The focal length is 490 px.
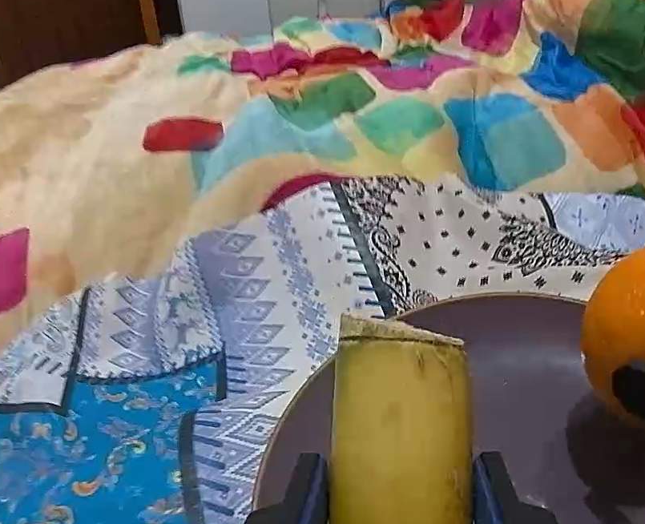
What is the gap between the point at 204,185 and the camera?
39.3cm

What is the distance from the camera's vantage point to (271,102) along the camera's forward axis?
0.511 m

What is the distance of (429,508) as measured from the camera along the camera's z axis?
9.5cm

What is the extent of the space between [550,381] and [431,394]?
4.29 inches

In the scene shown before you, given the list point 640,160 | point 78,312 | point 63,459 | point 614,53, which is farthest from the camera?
point 614,53

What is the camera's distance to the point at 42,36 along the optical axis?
1.960 m

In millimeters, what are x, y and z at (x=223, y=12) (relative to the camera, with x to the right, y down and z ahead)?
(-402, -950, 1676)

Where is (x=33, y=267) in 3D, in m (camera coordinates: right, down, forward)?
(-0.253, -0.006, 0.376)

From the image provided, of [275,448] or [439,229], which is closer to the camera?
[275,448]

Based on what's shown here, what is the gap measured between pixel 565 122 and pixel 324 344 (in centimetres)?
35.3

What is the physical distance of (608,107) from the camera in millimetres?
458

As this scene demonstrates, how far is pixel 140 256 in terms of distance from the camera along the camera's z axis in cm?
37.8

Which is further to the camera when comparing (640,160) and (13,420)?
(640,160)

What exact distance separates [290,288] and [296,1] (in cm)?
137.9

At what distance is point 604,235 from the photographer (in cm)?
39.6

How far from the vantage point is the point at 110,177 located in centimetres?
42.5

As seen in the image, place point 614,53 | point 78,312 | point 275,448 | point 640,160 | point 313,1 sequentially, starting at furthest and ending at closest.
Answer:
point 313,1
point 614,53
point 640,160
point 78,312
point 275,448

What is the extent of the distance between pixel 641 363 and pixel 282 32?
0.921 m

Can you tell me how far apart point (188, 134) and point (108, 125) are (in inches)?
5.04

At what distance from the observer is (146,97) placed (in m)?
0.589

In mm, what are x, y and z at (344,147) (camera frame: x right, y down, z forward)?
(18, -106, 446)

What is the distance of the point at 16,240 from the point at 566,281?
1.469 ft

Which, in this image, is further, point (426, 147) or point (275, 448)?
point (426, 147)
